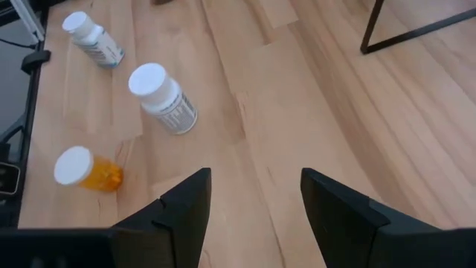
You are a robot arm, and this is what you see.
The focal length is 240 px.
From the end effector fingertips to the bottles at pixel (162, 97) it is 0.19 metres.
